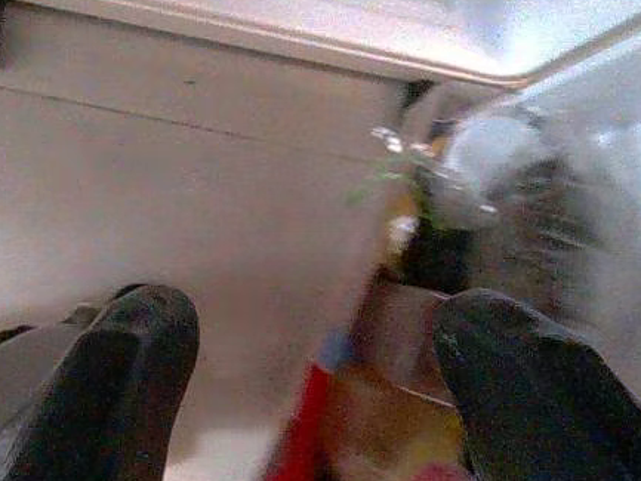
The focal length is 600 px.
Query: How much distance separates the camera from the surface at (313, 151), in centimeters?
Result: 64.4 cm
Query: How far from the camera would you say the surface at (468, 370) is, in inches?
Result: 3.7 in
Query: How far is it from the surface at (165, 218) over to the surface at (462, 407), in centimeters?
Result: 55.3 cm
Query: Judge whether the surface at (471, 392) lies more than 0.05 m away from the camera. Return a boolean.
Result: True
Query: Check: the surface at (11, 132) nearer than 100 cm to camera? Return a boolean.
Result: True
